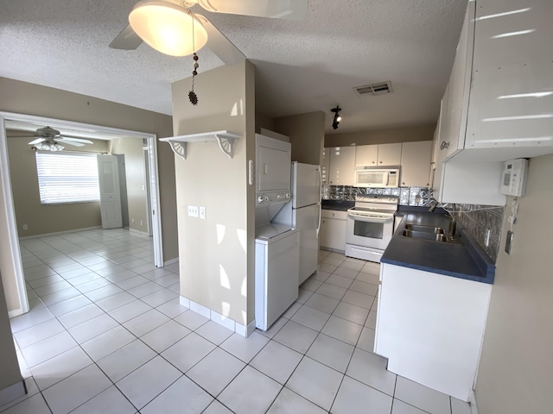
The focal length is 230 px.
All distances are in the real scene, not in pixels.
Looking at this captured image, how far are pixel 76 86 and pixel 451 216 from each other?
4991mm

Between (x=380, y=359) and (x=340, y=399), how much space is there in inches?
21.9

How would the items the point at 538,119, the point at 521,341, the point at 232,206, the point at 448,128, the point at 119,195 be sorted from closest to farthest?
the point at 538,119
the point at 521,341
the point at 448,128
the point at 232,206
the point at 119,195

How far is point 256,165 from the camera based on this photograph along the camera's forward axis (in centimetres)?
206

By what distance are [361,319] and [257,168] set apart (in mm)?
1917

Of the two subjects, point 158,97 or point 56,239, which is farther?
point 56,239

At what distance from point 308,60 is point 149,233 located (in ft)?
17.7

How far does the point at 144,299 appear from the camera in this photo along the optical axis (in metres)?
2.75

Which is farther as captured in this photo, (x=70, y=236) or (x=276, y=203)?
(x=70, y=236)

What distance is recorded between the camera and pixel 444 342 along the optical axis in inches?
61.1

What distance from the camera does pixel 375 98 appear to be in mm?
2729

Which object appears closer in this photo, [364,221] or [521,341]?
[521,341]

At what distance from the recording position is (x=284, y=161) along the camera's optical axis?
249cm

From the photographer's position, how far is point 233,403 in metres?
1.50

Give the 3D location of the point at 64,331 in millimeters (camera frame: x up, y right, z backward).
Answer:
(-1202, -2042, -2178)

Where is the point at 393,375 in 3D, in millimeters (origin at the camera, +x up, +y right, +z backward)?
(-1289, 893, -1727)

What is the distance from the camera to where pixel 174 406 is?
58.0 inches

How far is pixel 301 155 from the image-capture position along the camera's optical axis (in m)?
3.37

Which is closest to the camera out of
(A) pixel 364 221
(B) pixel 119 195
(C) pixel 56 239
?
(A) pixel 364 221

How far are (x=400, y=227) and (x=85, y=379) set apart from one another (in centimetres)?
327

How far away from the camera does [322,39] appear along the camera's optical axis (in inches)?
62.2

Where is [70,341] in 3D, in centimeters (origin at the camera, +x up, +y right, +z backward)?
(-122, -187, -206)

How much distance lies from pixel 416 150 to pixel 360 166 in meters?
0.92
